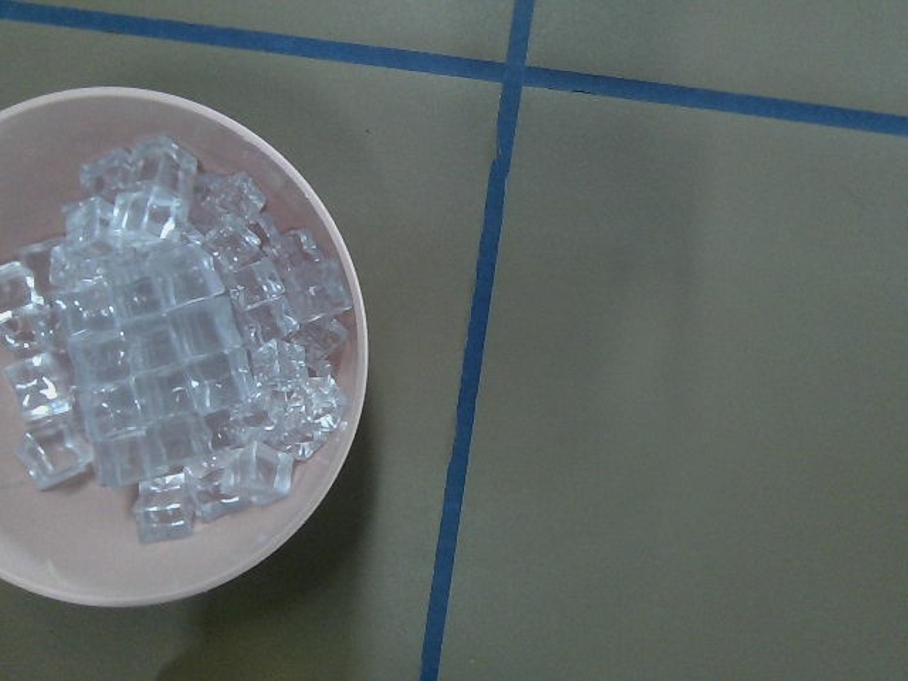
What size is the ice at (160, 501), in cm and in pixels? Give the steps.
True size ~ 2.8 cm
Endpoints: (156, 479), (169, 538)
Size in pixels = sqrt((169 - 156)**2 + (538 - 479)**2) = 60 px
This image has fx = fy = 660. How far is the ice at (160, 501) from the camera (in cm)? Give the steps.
Distance from the camera = focal length * true size / size in pixels = 660 * 2.8 / 60 = 30.8 cm
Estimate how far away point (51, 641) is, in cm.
35.6
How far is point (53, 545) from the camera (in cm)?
28.6
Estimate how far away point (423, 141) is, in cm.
34.3
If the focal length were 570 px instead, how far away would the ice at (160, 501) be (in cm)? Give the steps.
Distance from the camera = focal length * true size / size in pixels = 570 * 2.8 / 60 = 26.6 cm
